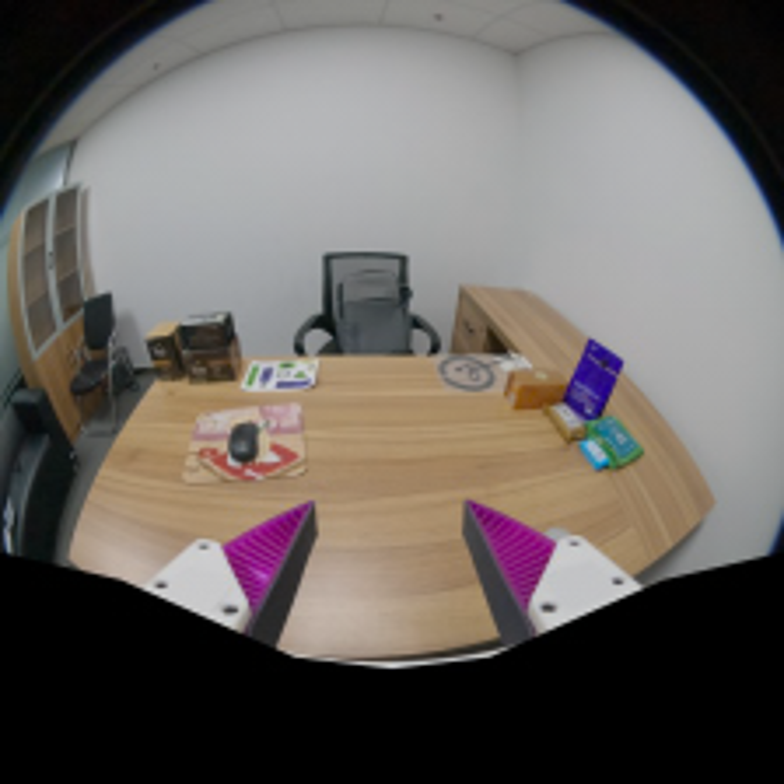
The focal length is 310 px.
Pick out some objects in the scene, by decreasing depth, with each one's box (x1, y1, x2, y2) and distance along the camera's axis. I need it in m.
black office chair: [294, 252, 441, 357], 1.350 m
colorful sticker sheet: [242, 360, 318, 392], 0.764 m
dark brown box: [182, 336, 242, 382], 0.684 m
orange cardboard box: [504, 368, 567, 410], 0.679 m
dark brown box: [178, 312, 234, 350], 0.647 m
blue purple box: [564, 340, 623, 420], 0.646 m
dark brown box: [147, 322, 182, 382], 0.639 m
small yellow box: [542, 402, 584, 441], 0.628 m
green packet: [584, 416, 644, 469], 0.574 m
red beige mouse pad: [182, 402, 304, 483], 0.561 m
black computer mouse: [228, 424, 259, 462], 0.526 m

